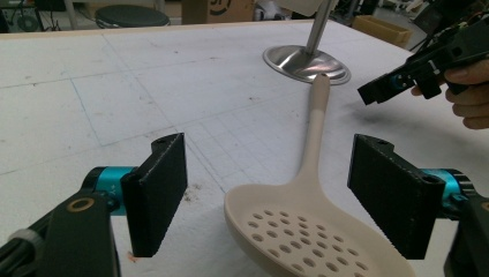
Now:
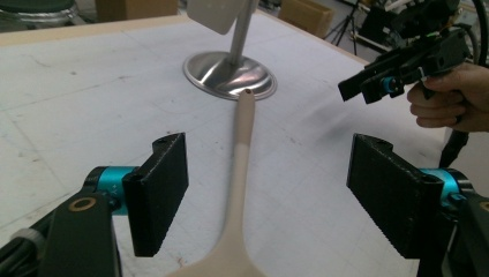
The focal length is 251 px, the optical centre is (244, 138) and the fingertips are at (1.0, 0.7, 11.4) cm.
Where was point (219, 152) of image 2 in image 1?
[295, 118]
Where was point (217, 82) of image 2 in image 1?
[294, 68]
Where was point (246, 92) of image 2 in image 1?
[321, 75]
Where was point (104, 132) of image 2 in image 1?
[199, 91]
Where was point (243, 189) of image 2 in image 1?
[318, 147]
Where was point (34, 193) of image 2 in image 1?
[149, 122]
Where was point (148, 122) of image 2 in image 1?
[233, 90]
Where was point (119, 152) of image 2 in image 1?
[211, 106]
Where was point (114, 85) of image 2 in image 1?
[206, 63]
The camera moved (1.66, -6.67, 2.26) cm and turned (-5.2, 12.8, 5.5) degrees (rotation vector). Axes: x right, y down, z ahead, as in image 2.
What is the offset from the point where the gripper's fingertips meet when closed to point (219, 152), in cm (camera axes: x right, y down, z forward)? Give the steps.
Match in image 1: (295, 118)
Lens distortion: small
Corrected for the turn = (295, 118) rotated by (5.2, -12.8, -5.5) degrees = (235, 93)
Disparity in y = 93 - 152 = -59 px
Pixels from centre = 93 - 138 = -45 px
Depth = (focal length * move down - pixels from centre * move ahead) / disparity = (251 * (-6.67) - (-45) * 2.26) / (-59) = (-1674.17 - (-101.7)) / (-59) = -1572.47 / (-59) = 26.7 cm
Right of the camera = (x - centre x) * depth / focal length = (219 - 244) * 26.7 / 251 = -2.7 cm
Down from the camera = (y - centre y) * depth / focal length = (152 - 138) * 26.7 / 251 = 1.5 cm
Offset = (right, down, depth) - fingertips = (-2.7, 1.5, 26.7) - (1.0, 0.7, 11.4) = (-3.7, 0.8, 15.3) cm
Between the fingers? no
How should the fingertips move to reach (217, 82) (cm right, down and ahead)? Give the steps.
Match in image 1: (294, 68)
Lens distortion: small
Corrected for the turn = (294, 68) rotated by (5.2, -12.8, -5.5) degrees = (230, 42)
Disparity in y = 42 - 82 = -40 px
Pixels from centre = 42 - 138 = -96 px
Depth = (focal length * move down - pixels from centre * move ahead) / disparity = (251 * (-6.67) - (-96) * 2.26) / (-40) = (-1674.17 - (-216.96)) / (-40) = -1457.21 / (-40) = 36.4 cm
Right of the camera = (x - centre x) * depth / focal length = (217 - 244) * 36.4 / 251 = -3.9 cm
Down from the camera = (y - centre y) * depth / focal length = (82 - 138) * 36.4 / 251 = -8.1 cm
Offset = (right, down, depth) - fingertips = (-3.9, -8.1, 36.4) - (1.0, 0.7, 11.4) = (-4.9, -8.8, 25.0) cm
Between the fingers? no
